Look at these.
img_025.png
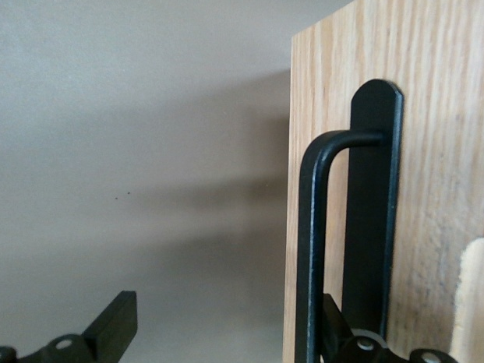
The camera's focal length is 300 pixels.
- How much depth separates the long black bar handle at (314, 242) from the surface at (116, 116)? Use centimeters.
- 19 centimetres farther.
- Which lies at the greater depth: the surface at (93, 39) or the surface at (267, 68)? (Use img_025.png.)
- The surface at (267, 68) is more distant.
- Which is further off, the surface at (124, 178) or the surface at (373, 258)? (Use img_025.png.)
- I think the surface at (124, 178).
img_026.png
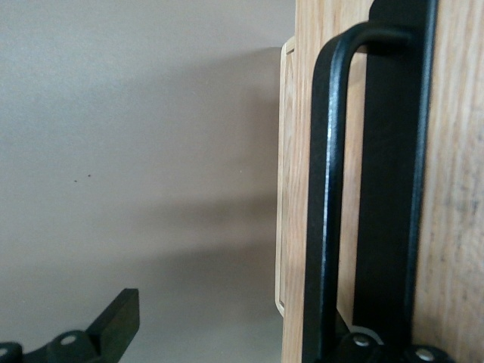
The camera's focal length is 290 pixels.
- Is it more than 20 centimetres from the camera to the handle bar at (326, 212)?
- nope
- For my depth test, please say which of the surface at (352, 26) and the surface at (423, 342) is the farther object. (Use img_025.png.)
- It would be the surface at (352, 26).
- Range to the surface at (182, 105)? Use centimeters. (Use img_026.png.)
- Estimated at 32 centimetres.
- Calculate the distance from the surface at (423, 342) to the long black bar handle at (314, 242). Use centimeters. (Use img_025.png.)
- It comes to 7 centimetres.
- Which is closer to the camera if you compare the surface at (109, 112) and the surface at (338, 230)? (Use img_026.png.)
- The surface at (338, 230) is nearer.
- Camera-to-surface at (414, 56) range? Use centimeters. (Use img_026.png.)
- Its depth is about 10 centimetres.
